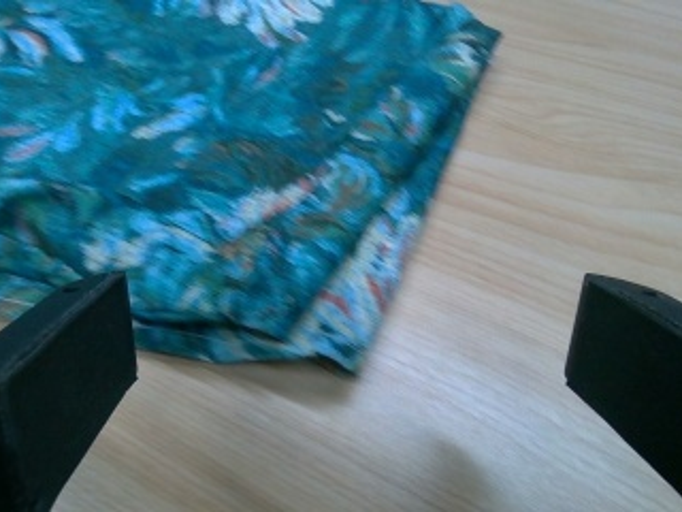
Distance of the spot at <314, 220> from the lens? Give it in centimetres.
Approximately 13.4 centimetres.

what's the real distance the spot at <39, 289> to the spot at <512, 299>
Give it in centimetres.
Approximately 14.2 centimetres.

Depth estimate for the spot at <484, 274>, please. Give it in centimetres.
Approximately 15.2 centimetres.

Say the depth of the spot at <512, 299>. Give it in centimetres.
Approximately 14.8 centimetres.

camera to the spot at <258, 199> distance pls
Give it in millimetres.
Approximately 156 millimetres.

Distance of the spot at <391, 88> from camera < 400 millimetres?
Yes.

